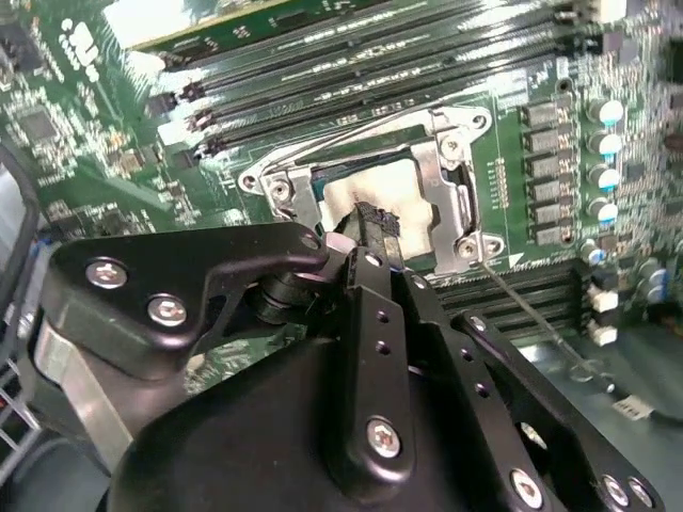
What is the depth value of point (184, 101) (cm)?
Roughly 15.2 cm from the viewpoint.
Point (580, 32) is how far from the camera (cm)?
Somewhere near 13.8 cm.
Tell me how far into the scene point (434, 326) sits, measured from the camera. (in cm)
About 10.2 cm.
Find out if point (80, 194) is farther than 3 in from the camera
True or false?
True
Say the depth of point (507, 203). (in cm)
The depth is 17.7 cm.
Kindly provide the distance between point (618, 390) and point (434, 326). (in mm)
Around 135 mm.
